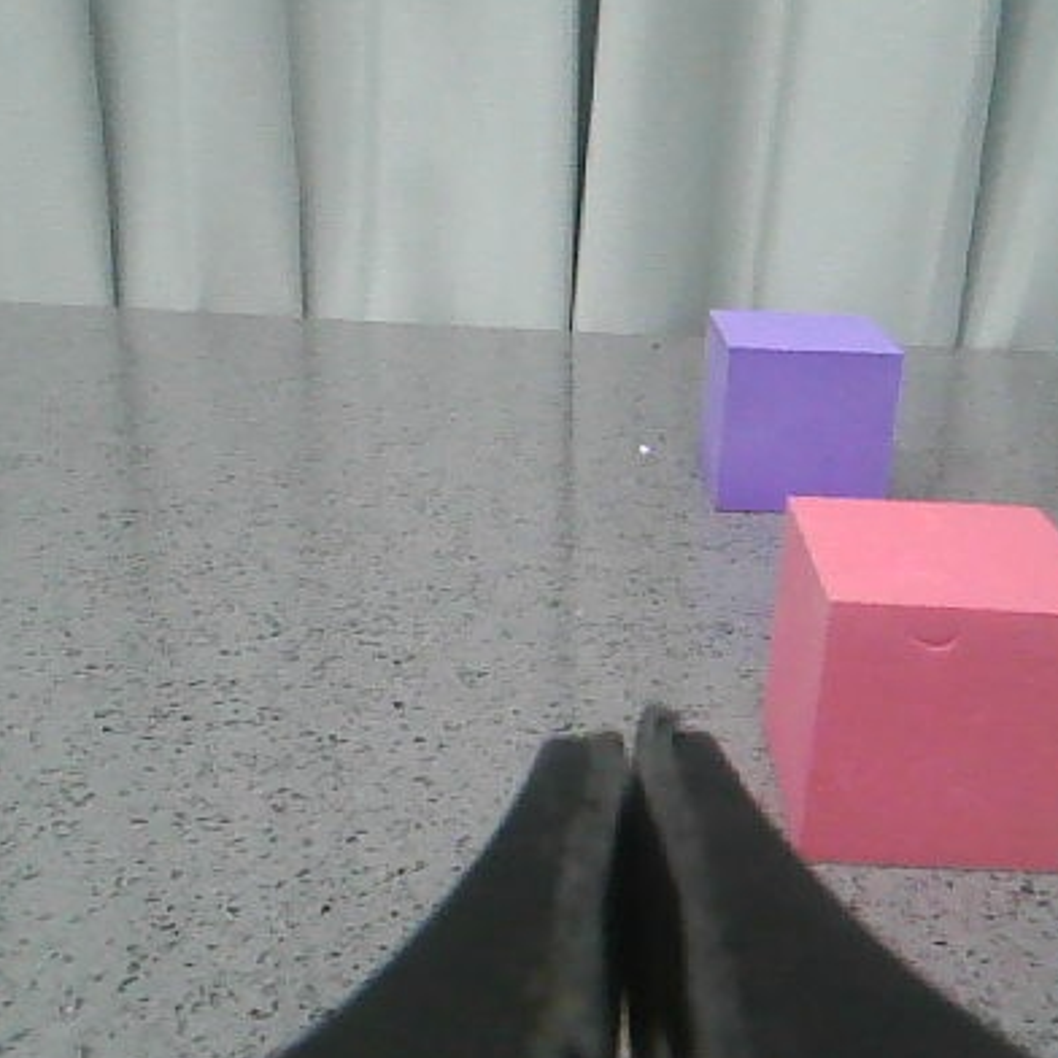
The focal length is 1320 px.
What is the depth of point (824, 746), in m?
0.27
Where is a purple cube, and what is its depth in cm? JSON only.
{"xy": [800, 411], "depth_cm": 45.7}
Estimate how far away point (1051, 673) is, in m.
0.26
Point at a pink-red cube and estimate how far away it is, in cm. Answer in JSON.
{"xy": [951, 641], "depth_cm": 25.6}
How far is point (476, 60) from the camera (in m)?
0.67
